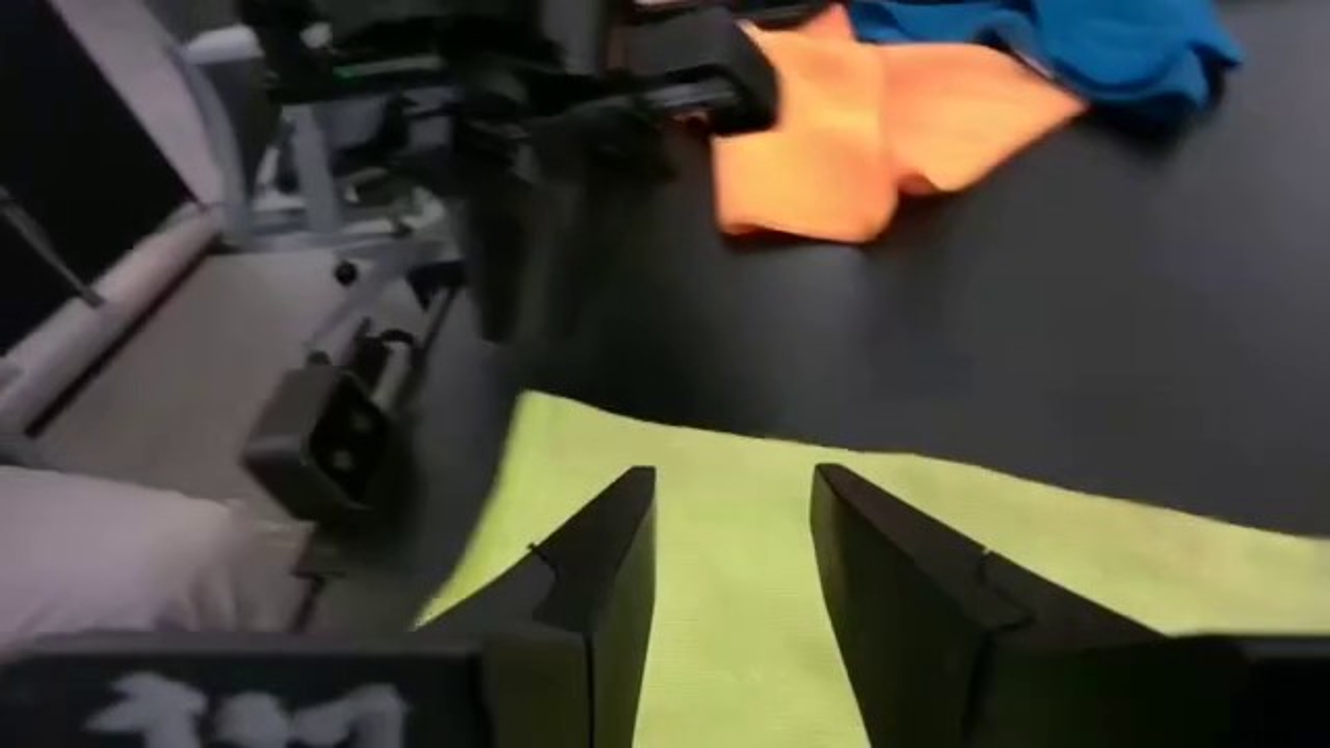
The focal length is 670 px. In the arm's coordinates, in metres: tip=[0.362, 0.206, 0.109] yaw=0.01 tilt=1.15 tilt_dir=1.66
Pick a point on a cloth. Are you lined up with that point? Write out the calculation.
Cloth: at (745, 686)
Spot straight below the gripper: (777, 723)
Gap right in the picture ≈ -0.008 m
Gap up in the picture ≈ 0.011 m
Picture right, in the arm's axes = (cos(yaw), sin(yaw)) = (cos(0.01), sin(0.01)) = (1.000, 0.010)
Picture up, in the arm's axes = (-sin(yaw), cos(yaw)) = (-0.010, 1.000)
Move = gap right × picture right + gap up × picture up = -0.008 × (1.000, 0.010) + 0.011 × (-0.010, 1.000) = (-0.008, 0.011) m
New position = tip + move = (0.362, 0.206) + (-0.008, 0.011) = (0.354, 0.217) m
Distance to move = √((-0.008)² + 0.011²) = 0.014 m
Lined up (within 0.02 m)? 0.014 < 0.02, so yes
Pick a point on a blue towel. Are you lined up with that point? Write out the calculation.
Blue towel: at (1133, 52)
Spot straight below the gripper: (777, 723)
Gap right in the picture ≈ 0.237 m
Gap up in the picture ≈ 0.326 m
Picture right, in the arm's axes = (cos(yaw), sin(yaw)) = (cos(0.01), sin(0.01)) = (1.000, 0.010)
Picture up, in the arm's axes = (-sin(yaw), cos(yaw)) = (-0.010, 1.000)
Move = gap right × picture right + gap up × picture up = 0.237 × (1.000, 0.010) + 0.326 × (-0.010, 1.000) = (0.234, 0.328) m
New position = tip + move = (0.362, 0.206) + (0.234, 0.328) = (0.596, 0.534) m
Distance to move = √(0.234² + 0.328²) = 0.403 m
Lined up (within 0.02 m)? 0.403 ≥ 0.02, so no
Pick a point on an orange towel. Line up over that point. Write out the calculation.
Orange towel: at (907, 115)
Spot straight below the gripper: (777, 723)
Gap right in the picture ≈ 0.112 m
Gap up in the picture ≈ 0.315 m
Picture right, in the arm's axes = (cos(yaw), sin(yaw)) = (cos(0.01), sin(0.01)) = (1.000, 0.010)
Picture up, in the arm's axes = (-sin(yaw), cos(yaw)) = (-0.010, 1.000)
Move = gap right × picture right + gap up × picture up = 0.112 × (1.000, 0.010) + 0.315 × (-0.010, 1.000) = (0.109, 0.316) m
New position = tip + move = (0.362, 0.206) + (0.109, 0.316) = (0.471, 0.522) m
Distance to move = √(0.109² + 0.316²) = 0.334 m
Lined up before the move (within 0.02 m)? 0.334 ≥ 0.02, so no
